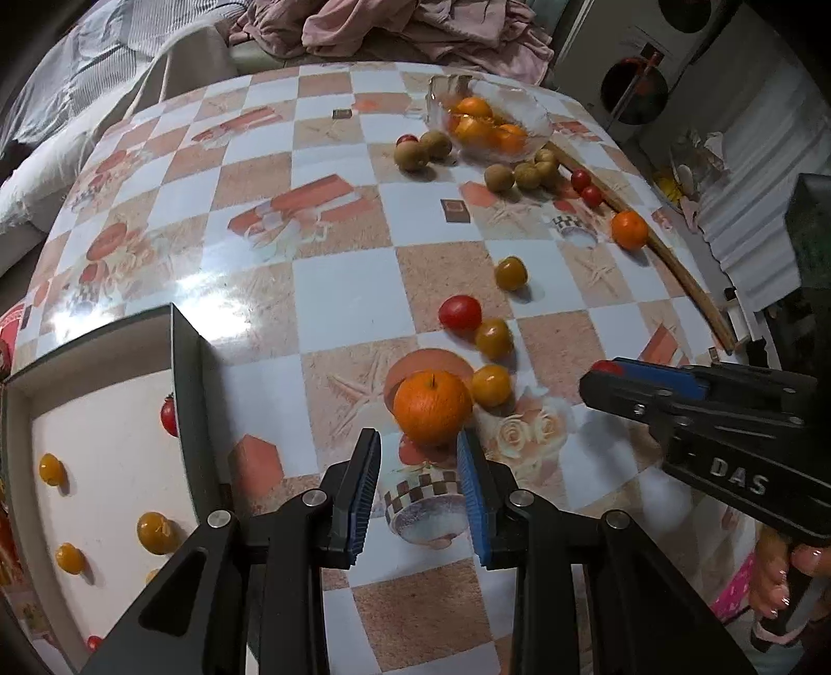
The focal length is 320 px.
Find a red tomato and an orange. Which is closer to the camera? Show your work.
Red tomato: at (460, 312), depth ≈ 17.3 cm
Orange: at (630, 230), depth ≈ 23.0 cm
Depths: 17.3 < 23.0
Answer: red tomato
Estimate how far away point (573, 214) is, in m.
0.253
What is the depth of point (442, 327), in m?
0.187
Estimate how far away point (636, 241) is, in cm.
23.2
